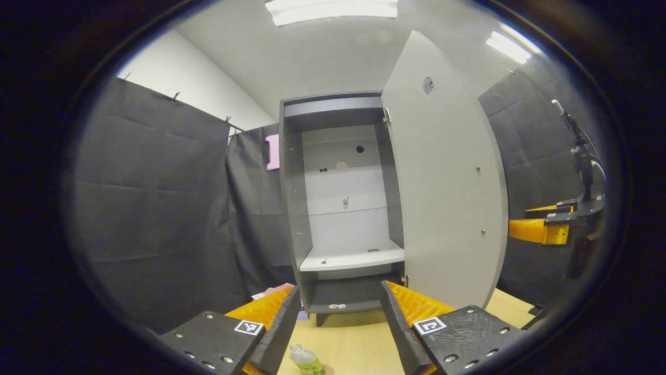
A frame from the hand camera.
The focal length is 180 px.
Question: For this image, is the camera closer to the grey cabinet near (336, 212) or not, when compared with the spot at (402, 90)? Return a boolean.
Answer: false

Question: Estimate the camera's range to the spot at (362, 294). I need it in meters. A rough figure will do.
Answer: 0.60 m

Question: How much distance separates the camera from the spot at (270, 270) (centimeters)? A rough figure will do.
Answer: 106 cm

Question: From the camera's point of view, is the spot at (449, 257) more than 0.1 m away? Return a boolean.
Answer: true

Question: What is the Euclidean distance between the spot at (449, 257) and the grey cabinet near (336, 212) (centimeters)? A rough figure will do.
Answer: 60 cm

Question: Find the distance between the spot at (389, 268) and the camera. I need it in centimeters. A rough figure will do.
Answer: 78 cm

